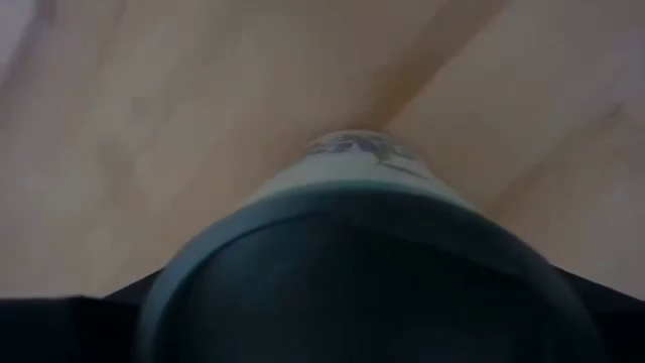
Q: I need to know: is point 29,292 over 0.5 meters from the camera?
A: no
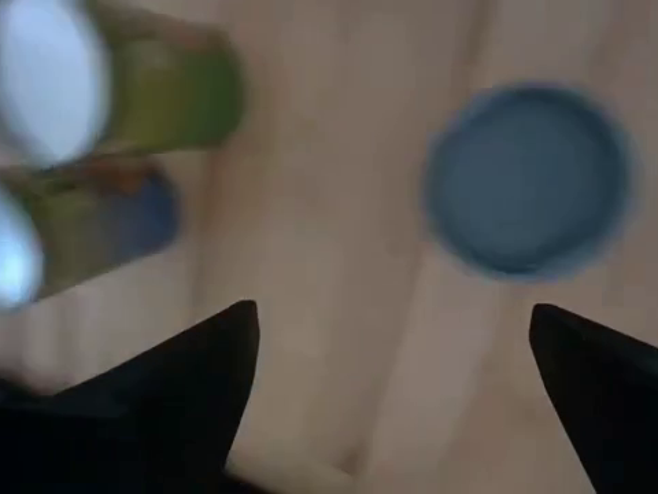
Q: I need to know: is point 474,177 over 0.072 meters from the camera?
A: yes
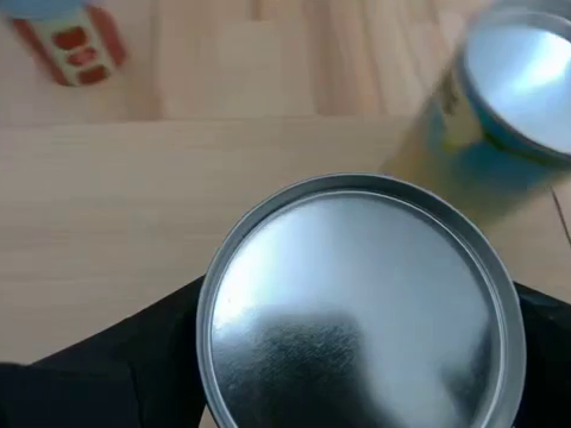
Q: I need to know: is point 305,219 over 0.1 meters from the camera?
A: no
